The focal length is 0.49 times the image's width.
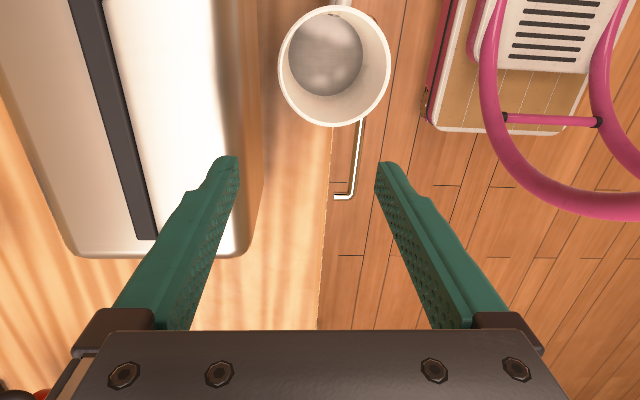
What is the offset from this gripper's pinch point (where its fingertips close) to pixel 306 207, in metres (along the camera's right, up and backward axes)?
(-0.010, -0.023, -0.209)

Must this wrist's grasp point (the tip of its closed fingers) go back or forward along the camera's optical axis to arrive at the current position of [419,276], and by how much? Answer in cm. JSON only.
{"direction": "back", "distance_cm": 6.0}

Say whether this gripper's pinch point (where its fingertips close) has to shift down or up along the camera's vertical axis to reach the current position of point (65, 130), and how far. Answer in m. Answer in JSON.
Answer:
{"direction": "up", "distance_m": 0.027}

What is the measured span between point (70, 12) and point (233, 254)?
6.69 inches

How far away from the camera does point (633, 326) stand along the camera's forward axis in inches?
80.10

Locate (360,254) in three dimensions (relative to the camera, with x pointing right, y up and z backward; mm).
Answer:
(203, -273, -1608)

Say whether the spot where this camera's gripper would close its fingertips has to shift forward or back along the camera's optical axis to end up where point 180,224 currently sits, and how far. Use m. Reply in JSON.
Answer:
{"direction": "back", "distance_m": 0.062}

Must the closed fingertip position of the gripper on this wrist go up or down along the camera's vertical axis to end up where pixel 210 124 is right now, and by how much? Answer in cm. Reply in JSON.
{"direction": "up", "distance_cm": 3.1}

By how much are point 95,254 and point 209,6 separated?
7.49 inches

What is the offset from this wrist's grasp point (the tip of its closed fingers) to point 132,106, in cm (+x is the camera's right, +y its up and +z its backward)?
(-10.2, 4.0, -1.6)

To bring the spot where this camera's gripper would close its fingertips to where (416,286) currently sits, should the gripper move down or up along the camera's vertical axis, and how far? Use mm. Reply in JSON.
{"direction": "down", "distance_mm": 44}

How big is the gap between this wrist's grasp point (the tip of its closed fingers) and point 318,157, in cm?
18.1

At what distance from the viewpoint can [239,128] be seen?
20.3 centimetres

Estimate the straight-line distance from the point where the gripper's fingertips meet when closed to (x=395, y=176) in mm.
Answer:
45

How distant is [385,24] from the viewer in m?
1.103

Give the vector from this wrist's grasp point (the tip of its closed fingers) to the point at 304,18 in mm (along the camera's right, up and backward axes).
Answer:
(-4, 101, -35)

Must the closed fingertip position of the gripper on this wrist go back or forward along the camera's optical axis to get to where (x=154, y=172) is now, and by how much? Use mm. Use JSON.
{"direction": "forward", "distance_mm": 37}

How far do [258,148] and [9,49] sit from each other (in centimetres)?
16.2

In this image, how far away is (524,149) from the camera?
1371mm

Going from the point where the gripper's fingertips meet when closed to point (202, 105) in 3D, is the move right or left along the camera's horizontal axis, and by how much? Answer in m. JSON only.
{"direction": "left", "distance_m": 0.062}
